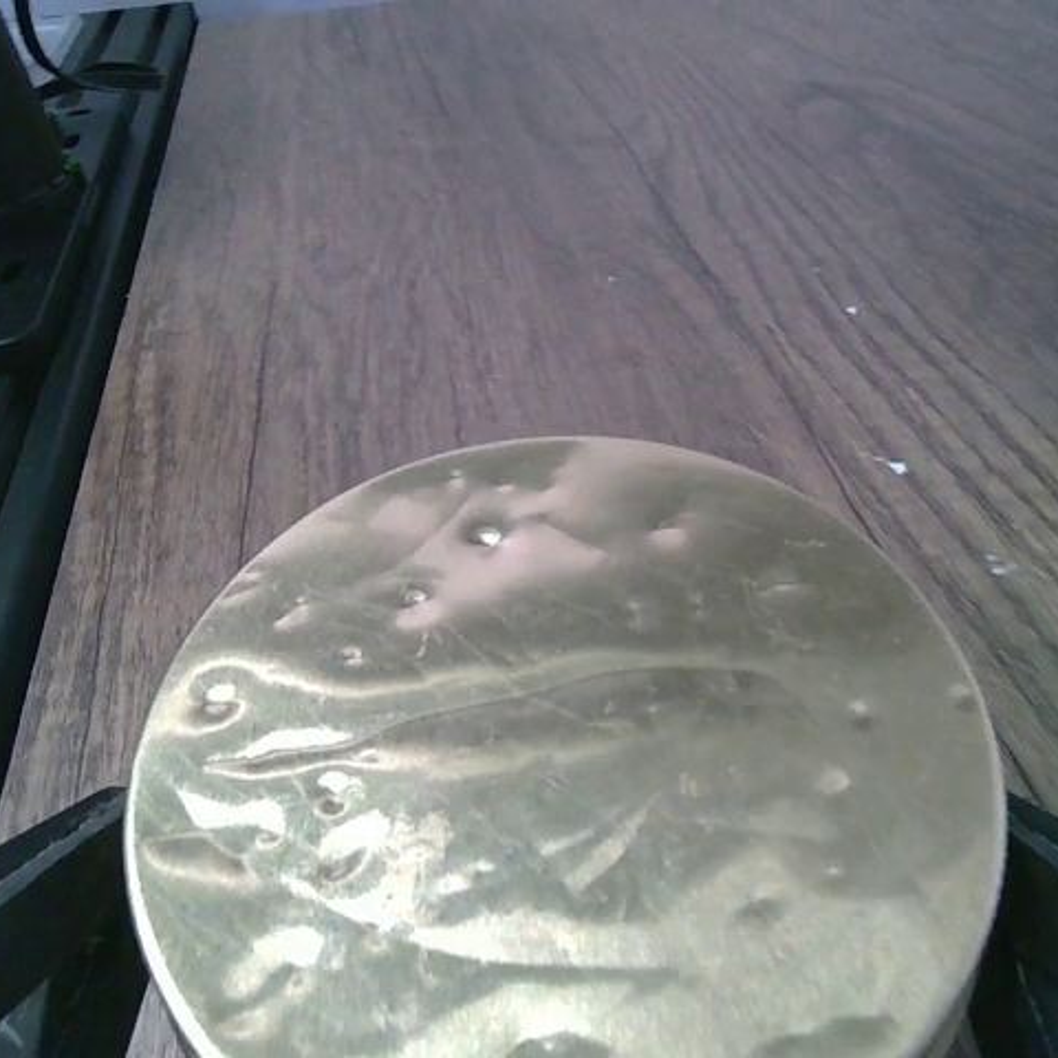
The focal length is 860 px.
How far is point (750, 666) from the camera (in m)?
0.085
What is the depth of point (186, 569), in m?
0.192
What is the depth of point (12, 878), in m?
0.070
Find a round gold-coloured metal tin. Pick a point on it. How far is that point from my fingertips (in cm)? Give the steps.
Where the fingertips would meet: pixel (547, 839), depth ~ 9.5 cm
Round gold-coloured metal tin: pixel (569, 748), depth ~ 8.0 cm
Forward = object depth - fingertip depth = 8.0 - 9.5 = -1.5 cm
Right of the fingertips ~ 0.2 cm
Down from the fingertips ~ -1.4 cm
Total distance = sqrt(forward**2 + right**2 + down**2) = sqrt((-1.5)**2 + 0.2**2 + (-1.4)**2) = 2.1 cm
